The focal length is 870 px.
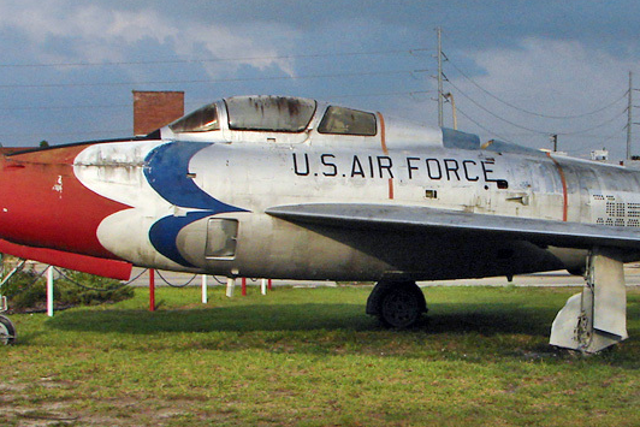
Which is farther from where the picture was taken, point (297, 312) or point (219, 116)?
point (297, 312)

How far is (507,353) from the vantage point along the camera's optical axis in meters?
11.9

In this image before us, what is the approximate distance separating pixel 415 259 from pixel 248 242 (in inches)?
97.6

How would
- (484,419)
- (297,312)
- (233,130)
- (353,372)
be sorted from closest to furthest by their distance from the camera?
(484,419), (353,372), (233,130), (297,312)

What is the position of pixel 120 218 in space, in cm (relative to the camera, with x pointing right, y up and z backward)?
(-259, -6, -1182)

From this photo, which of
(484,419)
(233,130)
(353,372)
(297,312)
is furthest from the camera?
(297,312)

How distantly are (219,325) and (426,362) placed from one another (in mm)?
5061

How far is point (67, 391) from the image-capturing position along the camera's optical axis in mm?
9651

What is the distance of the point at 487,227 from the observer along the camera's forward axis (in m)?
11.3

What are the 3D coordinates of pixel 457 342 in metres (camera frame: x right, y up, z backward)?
(2.08, -1.94, -12.96)

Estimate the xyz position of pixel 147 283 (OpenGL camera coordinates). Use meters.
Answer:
(-5.10, -2.07, -26.85)

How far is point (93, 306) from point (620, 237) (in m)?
12.1

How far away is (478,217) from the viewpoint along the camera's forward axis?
12245 millimetres

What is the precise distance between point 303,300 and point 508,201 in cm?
830

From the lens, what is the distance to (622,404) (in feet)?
28.3

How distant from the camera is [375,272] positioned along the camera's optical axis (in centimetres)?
1262

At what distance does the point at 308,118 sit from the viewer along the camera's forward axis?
1261 cm

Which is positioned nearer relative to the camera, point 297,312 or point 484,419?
point 484,419

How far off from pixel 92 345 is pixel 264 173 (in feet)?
11.4

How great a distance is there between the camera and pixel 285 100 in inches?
500

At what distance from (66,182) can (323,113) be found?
359 cm

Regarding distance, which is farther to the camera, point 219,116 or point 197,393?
point 219,116

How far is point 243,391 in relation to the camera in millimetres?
9507
